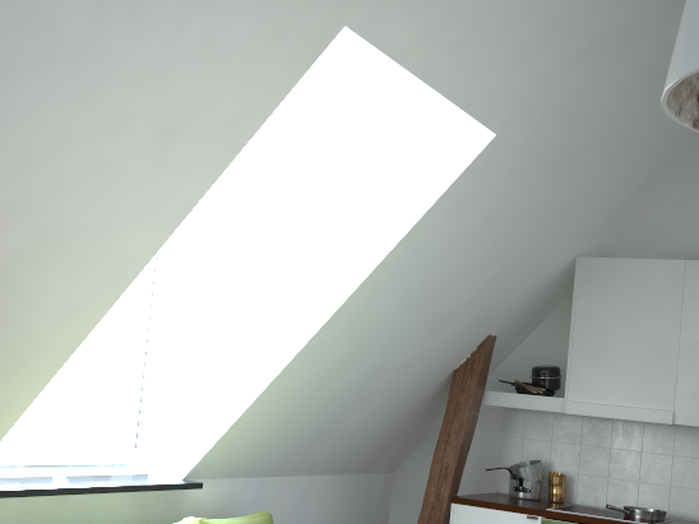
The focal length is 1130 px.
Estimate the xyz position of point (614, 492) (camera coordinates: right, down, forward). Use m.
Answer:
(1.57, 1.38, 6.87)

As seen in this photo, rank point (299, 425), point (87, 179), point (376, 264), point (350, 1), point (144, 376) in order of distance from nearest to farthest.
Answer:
1. point (87, 179)
2. point (350, 1)
3. point (376, 264)
4. point (144, 376)
5. point (299, 425)

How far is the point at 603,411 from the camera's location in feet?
21.3

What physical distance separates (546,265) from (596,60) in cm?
174

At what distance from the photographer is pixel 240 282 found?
532cm

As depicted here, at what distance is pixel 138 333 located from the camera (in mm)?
26999

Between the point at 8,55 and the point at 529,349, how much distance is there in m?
5.01

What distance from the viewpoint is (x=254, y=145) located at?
539 centimetres

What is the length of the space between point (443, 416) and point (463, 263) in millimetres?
1915

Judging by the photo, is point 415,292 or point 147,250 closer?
point 147,250

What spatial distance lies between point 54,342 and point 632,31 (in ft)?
9.25

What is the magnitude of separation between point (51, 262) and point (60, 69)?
759 mm

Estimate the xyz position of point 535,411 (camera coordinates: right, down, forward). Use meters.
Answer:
(1.15, 0.93, 7.15)

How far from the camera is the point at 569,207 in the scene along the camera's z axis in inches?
238

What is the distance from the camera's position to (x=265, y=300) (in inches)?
206

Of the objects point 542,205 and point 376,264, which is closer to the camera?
point 376,264

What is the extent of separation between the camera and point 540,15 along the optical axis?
4384mm

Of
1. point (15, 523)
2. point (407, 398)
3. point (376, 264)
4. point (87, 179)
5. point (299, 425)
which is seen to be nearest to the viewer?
point (87, 179)

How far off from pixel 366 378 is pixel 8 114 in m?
3.35

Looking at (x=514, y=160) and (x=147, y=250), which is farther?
(x=514, y=160)

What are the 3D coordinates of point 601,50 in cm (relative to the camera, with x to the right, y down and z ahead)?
(105, -89, 495)

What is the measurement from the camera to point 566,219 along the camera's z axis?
20.2 feet

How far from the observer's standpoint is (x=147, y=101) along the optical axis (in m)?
3.21
